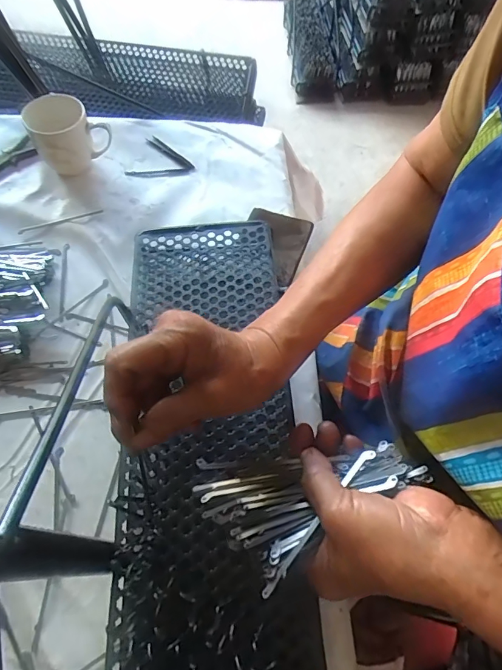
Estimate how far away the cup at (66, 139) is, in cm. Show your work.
Edge pixels: (28, 102), (91, 166)
True span ≈ 12.4 cm
Span in the image = √((91 - 28)² + (166 - 102)²) = 90 px
Focal length ≈ 430 px
Depth = focal length · true span / span in the image = 430 · 12.4 / 90 = 59.2 cm
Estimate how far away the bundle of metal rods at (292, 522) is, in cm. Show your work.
Edge pixels: (261, 596), (430, 475)
True span ≈ 13.6 cm
Span in the image = √((430 - 261)² + (596 - 475)²) = 208 px
Depth = focal length · true span / span in the image = 430 · 13.6 / 208 = 28.1 cm
